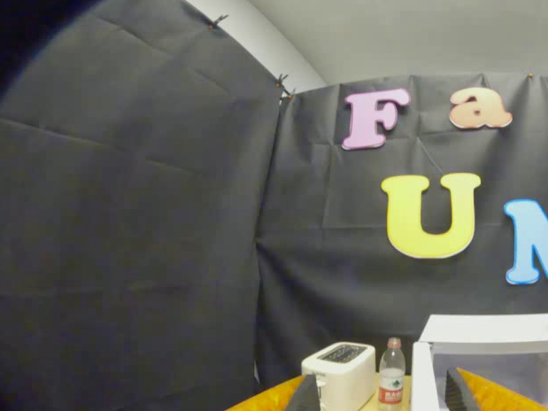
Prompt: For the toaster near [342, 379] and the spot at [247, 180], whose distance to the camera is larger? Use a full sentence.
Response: Of the two, the toaster near [342, 379] and the spot at [247, 180], the farther is the spot at [247, 180].

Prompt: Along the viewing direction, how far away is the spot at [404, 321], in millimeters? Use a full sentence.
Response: From the viewpoint of this photo, the spot at [404, 321] is 795 millimeters away.

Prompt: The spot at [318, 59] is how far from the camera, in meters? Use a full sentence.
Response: The range from the camera to the spot at [318, 59] is 2.642 meters.

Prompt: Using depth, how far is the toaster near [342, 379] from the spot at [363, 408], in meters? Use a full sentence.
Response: Measured point to point, the toaster near [342, 379] and the spot at [363, 408] are 0.181 meters apart.

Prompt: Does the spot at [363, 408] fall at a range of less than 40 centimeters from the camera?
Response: Nope.

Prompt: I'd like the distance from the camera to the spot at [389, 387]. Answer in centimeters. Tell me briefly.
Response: The depth of the spot at [389, 387] is 54.0 centimeters.

